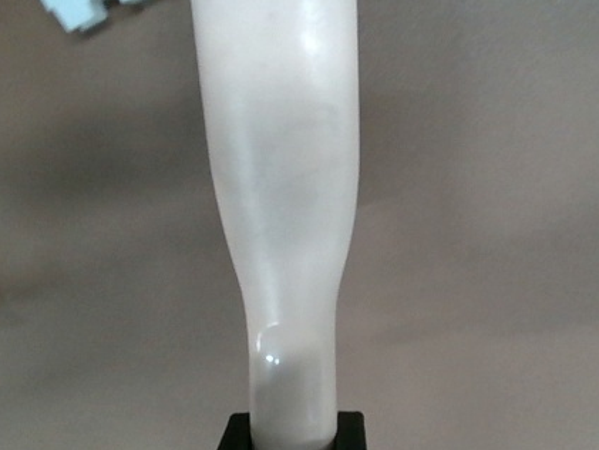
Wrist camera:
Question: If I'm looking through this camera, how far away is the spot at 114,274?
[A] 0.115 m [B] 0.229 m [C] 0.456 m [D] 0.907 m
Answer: [B] 0.229 m

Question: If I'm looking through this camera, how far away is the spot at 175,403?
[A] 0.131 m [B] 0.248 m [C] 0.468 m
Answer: [B] 0.248 m

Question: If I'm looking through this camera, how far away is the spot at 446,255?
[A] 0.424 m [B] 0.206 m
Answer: [B] 0.206 m

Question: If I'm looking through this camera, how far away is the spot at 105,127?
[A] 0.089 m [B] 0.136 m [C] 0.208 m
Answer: [C] 0.208 m

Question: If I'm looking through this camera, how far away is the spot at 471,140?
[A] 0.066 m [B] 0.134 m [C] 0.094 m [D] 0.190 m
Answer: [D] 0.190 m

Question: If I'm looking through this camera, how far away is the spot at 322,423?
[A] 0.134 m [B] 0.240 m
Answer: [A] 0.134 m

